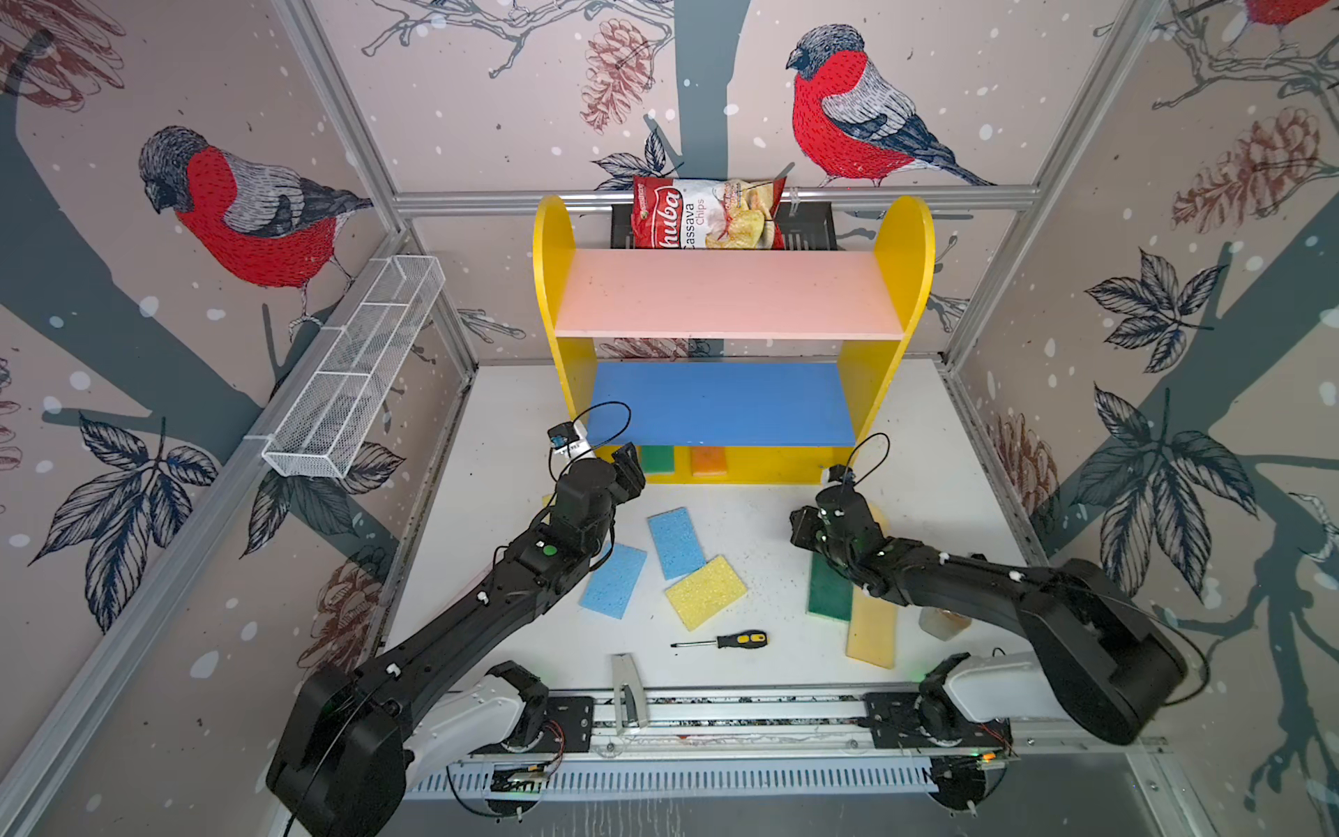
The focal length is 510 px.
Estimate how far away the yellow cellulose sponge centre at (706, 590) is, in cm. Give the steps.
Edges: (677, 610), (735, 571)
Real size ~ 12.0 cm
Apparent size = sqrt((735 - 677)**2 + (610 - 571)**2) = 70 px
Distance = focal length * real size / apparent size = 510 * 12.0 / 70 = 87.4 cm
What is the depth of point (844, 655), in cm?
81.4
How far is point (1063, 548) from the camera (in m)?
0.917
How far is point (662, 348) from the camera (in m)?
1.259
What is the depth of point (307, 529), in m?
0.761
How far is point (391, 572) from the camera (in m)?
0.955
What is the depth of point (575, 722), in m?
0.743
